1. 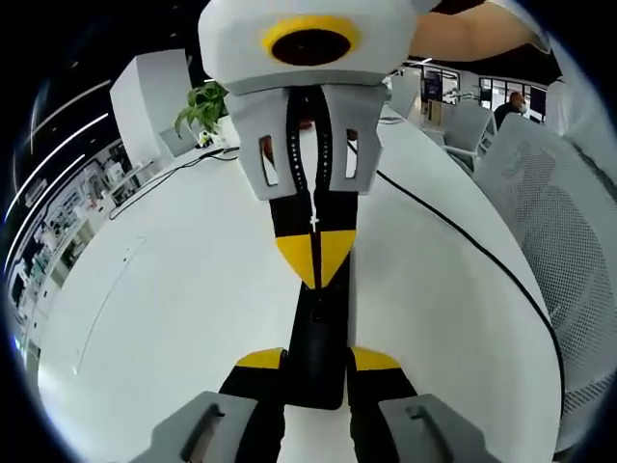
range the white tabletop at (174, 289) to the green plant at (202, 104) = 0.549 meters
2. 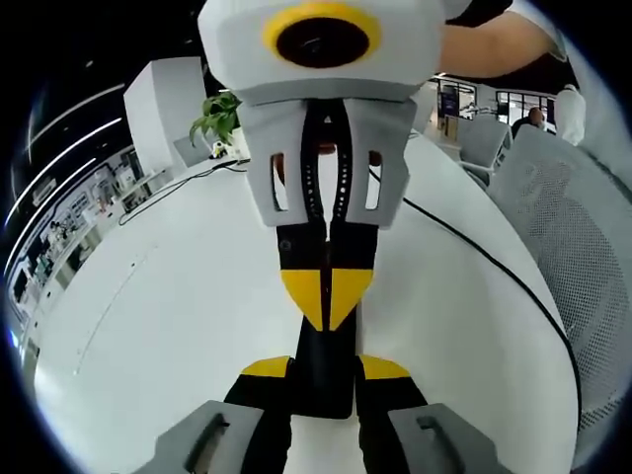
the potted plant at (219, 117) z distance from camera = 0.451 meters
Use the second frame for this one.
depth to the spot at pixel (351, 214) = 0.095 meters
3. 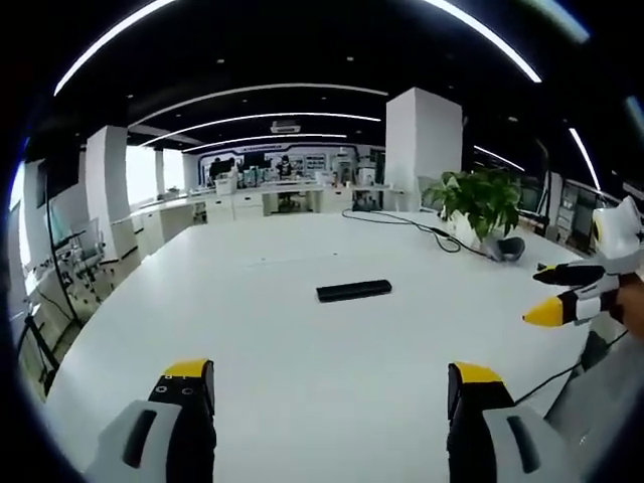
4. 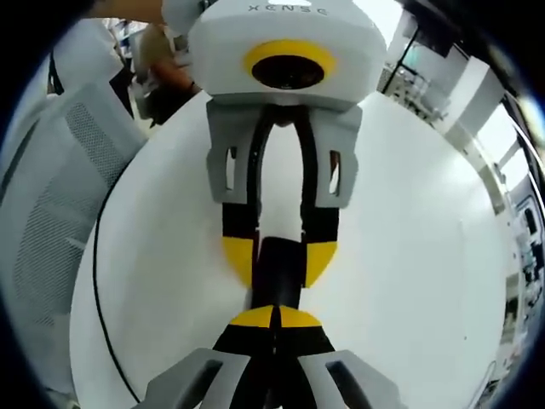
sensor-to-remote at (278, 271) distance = 0.133 meters
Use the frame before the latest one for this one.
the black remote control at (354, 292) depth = 0.412 meters
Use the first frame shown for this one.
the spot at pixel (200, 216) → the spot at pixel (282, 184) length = 0.260 meters
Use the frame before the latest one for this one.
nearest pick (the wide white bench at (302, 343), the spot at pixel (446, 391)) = The spot at pixel (446, 391)
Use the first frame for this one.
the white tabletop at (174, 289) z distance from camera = 0.185 meters
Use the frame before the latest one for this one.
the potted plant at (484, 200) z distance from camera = 0.546 meters
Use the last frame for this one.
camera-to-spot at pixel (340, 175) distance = 0.100 meters
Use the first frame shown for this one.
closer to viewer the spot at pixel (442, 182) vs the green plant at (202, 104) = The spot at pixel (442, 182)
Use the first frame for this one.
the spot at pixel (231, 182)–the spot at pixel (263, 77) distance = 0.338 meters
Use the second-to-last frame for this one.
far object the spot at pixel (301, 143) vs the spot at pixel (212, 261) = The spot at pixel (301, 143)
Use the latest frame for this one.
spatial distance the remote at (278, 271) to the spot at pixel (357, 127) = 0.113 meters
